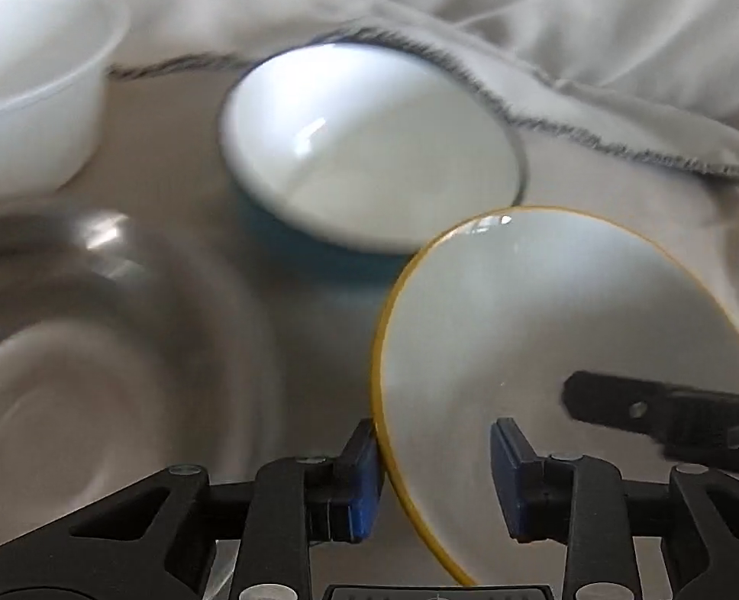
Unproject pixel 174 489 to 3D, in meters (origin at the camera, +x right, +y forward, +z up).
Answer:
(-0.033, 0.088, -0.031)

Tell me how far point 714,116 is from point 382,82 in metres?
0.384

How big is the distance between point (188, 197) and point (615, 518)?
268 mm

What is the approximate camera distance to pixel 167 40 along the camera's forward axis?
35.9 centimetres

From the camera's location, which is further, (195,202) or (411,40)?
(411,40)

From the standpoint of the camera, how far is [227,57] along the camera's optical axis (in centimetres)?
35.5

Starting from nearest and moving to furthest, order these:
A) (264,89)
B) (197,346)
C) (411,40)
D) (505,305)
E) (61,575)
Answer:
(61,575) < (505,305) < (197,346) < (264,89) < (411,40)

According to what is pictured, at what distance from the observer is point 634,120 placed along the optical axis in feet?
1.498

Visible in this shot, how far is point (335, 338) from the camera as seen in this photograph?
0.862ft

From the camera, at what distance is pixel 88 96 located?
0.246m

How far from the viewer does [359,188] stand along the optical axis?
31.4 centimetres

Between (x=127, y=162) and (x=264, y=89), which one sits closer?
(x=264, y=89)

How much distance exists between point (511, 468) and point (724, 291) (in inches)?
12.90

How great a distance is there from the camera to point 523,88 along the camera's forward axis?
1.331 feet

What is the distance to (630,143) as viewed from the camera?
41.7 centimetres

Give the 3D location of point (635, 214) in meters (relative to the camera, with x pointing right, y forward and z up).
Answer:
(0.187, 0.370, 0.061)

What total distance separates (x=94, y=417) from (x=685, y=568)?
21.4 cm
